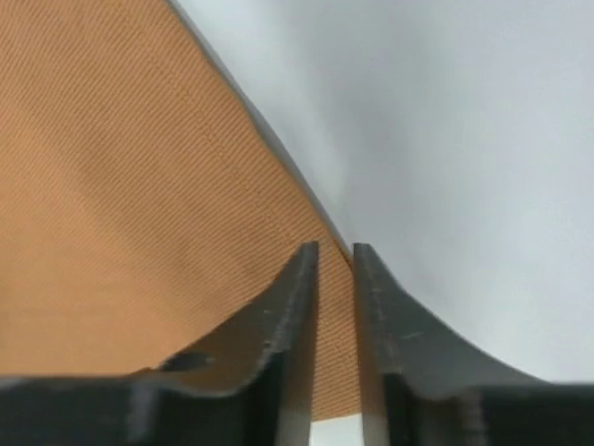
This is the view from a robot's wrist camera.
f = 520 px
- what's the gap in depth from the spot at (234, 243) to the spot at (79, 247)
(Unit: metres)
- 0.029 m
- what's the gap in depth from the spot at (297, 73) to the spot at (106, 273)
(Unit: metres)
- 0.046 m
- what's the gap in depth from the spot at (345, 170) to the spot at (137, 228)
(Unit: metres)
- 0.032 m
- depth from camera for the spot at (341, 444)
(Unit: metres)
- 0.195 m
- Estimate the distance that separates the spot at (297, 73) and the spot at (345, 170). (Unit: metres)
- 0.035 m
